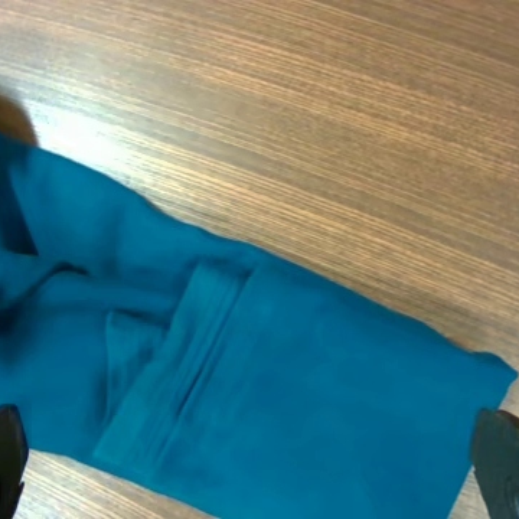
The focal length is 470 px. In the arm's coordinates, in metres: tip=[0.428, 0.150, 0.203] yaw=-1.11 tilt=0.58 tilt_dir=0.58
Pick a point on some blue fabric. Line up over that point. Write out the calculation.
Blue fabric: pixel (199, 369)
Where the gripper would land: (282, 363)
Gap right in the image ≈ -0.050 m
Gap up in the image ≈ -0.004 m
Image right, in the arm's axes = (cos(yaw), sin(yaw)) = (cos(-1.11), sin(-1.11)) = (0.445, -0.896)
Image up, in the arm's axes = (-sin(yaw), cos(yaw)) = (0.896, 0.445)
Move = gap right × image right + gap up × image up = -0.050 × (0.445, -0.896) + (-0.004) × (0.896, 0.445) = (-0.026, 0.043) m
Target = tip + move = (0.428, 0.150) + (-0.026, 0.043) = (0.402, 0.193) m
Length of the move = √((-0.026)² + 0.043²) = 0.050 m
Already lined up (within 0.02 m)? 0.050 ≥ 0.02, so no
